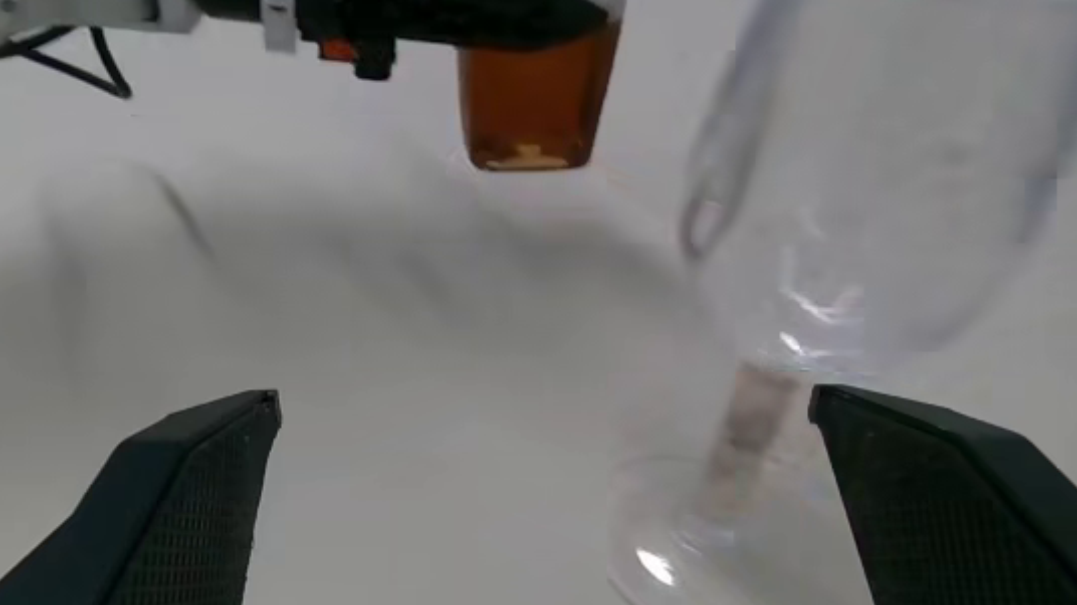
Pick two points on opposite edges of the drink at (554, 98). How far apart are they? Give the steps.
True size ≈ 5.6 cm
Endpoints: (463, 109), (605, 93)
Apparent size = √((605 - 463)² + (109 - 93)²) = 143 px
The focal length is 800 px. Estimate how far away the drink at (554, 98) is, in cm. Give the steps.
Distance = focal length × true size / apparent size = 800 × 5.6 / 143 = 31.3 cm
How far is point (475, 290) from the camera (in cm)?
33.8
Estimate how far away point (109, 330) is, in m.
0.300
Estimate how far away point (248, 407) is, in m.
0.094
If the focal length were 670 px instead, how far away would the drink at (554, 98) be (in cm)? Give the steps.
Distance = focal length × true size / apparent size = 670 × 5.6 / 143 = 26.2 cm
